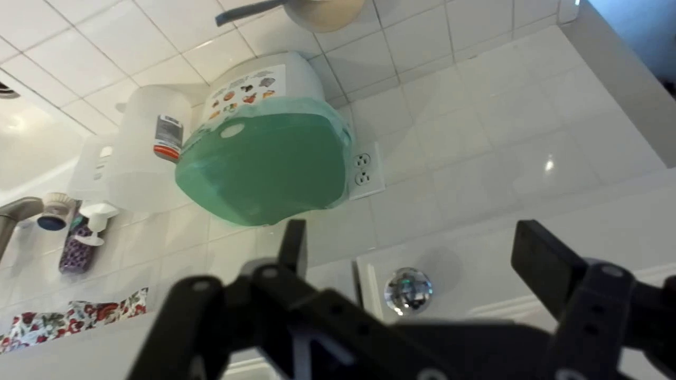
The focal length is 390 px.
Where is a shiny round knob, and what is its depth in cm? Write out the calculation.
Position in the image: (408, 292)
Endpoints: (394, 311), (423, 272)
Apparent size = sqrt((423 - 394)^2 + (311 - 272)^2) = 49 px
Actual size: about 3.1 cm
Distance = focal length * actual size / apparent size = 390 * 3.1 / 49 = 24.7 cm
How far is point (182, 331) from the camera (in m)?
0.090
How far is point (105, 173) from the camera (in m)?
0.617
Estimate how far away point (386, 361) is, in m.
0.073
